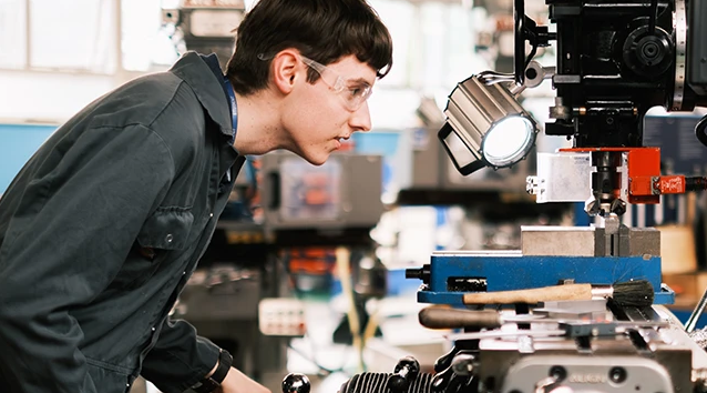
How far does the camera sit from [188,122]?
1.34 m

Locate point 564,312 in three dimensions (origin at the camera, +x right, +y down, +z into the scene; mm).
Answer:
(293, 160, 1352)

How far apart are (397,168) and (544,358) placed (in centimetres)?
409

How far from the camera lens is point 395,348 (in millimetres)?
5534

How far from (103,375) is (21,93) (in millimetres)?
7058

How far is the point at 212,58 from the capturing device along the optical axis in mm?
1512

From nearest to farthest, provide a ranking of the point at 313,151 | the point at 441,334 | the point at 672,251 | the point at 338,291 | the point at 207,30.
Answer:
the point at 441,334 < the point at 313,151 < the point at 207,30 < the point at 672,251 < the point at 338,291

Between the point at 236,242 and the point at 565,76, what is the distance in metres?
2.32

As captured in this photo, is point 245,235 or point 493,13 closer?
point 245,235

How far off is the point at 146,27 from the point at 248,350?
515 cm

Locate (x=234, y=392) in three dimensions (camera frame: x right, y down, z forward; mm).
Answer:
(-205, 337, 1684)

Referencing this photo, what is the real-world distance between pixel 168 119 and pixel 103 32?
724cm

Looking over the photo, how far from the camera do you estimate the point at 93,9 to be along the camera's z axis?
8.15m

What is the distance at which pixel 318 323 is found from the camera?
755cm

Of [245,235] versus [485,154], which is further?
[245,235]

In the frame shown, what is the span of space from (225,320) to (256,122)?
2296 mm

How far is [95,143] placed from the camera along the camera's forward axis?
4.09ft

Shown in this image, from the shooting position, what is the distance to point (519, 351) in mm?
1109

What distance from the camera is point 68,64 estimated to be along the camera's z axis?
8.10m

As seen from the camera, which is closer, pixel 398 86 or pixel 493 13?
pixel 493 13

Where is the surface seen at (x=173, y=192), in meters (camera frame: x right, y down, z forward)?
(-0.25, -0.01, 1.35)

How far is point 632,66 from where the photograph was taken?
1.46 m

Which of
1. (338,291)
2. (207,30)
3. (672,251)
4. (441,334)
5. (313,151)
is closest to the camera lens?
(441,334)
